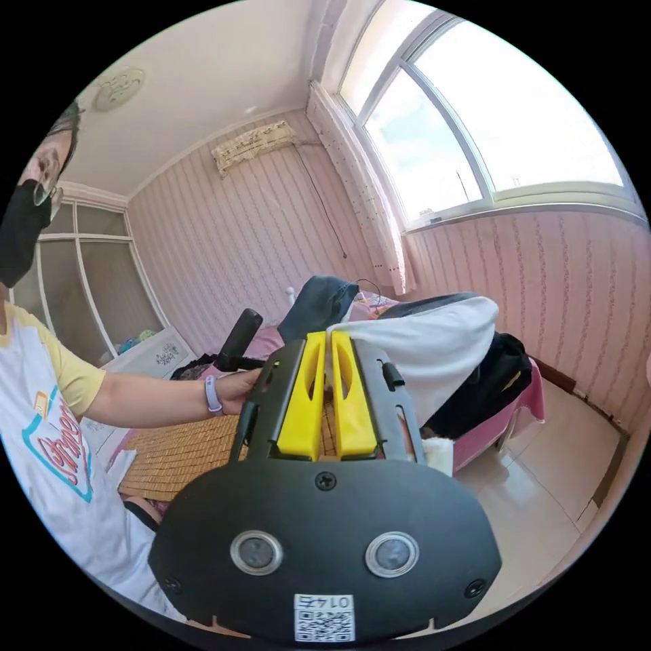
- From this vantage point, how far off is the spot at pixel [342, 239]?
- That's 194.5 centimetres.
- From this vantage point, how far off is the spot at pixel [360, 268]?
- That's 208.0 centimetres.
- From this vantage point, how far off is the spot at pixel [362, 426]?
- That's 6.4 centimetres.
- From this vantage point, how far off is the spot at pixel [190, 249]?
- That's 170.0 centimetres.
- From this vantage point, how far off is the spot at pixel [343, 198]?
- That's 178.8 centimetres.
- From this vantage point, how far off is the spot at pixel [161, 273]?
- That's 169.2 centimetres.
